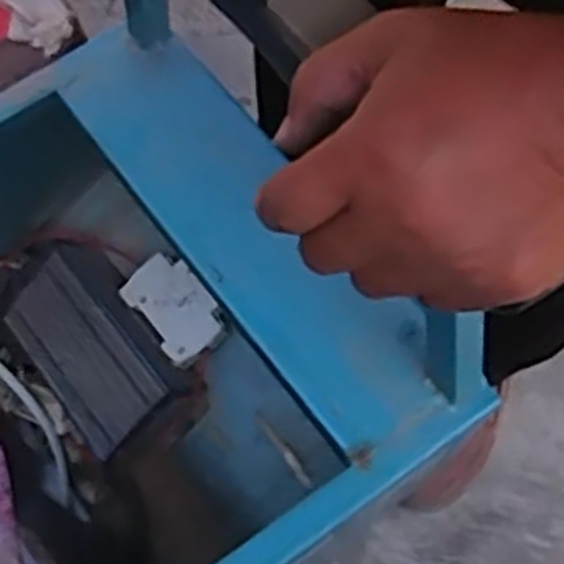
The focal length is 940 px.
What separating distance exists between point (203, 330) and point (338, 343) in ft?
0.54

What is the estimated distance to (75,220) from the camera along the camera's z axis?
71.5cm

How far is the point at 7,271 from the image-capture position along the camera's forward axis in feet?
2.32

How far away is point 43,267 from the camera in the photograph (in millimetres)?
682

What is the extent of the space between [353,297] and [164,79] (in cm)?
18.4

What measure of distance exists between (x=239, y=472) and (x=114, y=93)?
27.8 centimetres

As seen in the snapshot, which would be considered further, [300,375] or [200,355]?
[200,355]

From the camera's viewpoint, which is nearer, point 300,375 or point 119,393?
point 300,375

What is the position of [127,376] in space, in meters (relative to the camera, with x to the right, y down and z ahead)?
(-0.108, 0.066, 0.649)

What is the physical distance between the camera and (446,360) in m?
0.50

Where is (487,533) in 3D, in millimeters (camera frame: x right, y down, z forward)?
(223, 276, 1061)

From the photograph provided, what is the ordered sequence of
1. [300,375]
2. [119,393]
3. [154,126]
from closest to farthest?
[300,375] → [154,126] → [119,393]

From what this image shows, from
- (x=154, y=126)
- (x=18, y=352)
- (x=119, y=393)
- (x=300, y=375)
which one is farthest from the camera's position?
(x=18, y=352)

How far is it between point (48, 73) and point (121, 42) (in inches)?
1.94

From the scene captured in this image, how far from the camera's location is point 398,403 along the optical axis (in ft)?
1.63

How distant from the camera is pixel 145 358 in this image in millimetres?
654

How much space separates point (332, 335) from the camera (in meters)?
0.52

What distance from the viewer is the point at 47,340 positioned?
2.217ft

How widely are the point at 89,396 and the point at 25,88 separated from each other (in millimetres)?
221

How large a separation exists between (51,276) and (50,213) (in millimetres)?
61

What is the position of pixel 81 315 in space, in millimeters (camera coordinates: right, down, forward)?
(-143, 24, 661)

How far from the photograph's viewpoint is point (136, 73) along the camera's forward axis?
1.908 ft
